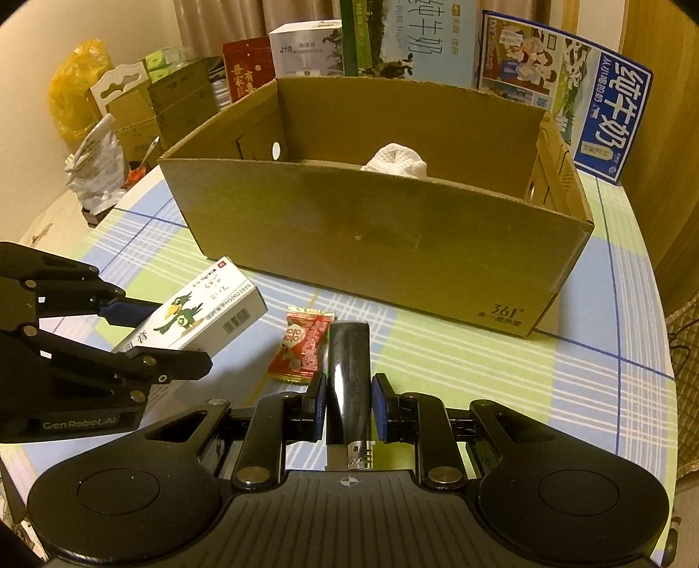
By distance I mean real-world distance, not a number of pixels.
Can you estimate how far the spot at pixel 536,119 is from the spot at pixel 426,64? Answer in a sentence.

A string stretched from the spot at pixel 426,64 to the spot at pixel 536,119 would measure 200 mm.

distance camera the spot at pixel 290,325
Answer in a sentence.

In camera coordinates, the spot at pixel 290,325 has a depth of 256 mm.

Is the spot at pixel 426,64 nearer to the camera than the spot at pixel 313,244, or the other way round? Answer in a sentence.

Checking the spot at pixel 313,244 against the spot at pixel 426,64, the one with less depth is the spot at pixel 313,244.

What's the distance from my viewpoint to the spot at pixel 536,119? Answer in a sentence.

The camera depth at the spot at pixel 536,119 is 263 mm.

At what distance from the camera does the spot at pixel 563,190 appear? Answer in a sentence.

The estimated depth of the spot at pixel 563,190 from the camera is 194 mm.

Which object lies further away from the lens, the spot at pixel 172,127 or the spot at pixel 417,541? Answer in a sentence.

For the spot at pixel 172,127 versus the spot at pixel 417,541, the deeper object is the spot at pixel 172,127.

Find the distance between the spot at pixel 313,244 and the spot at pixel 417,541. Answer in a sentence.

A straight line from the spot at pixel 313,244 to the spot at pixel 417,541 would be 220 mm long.

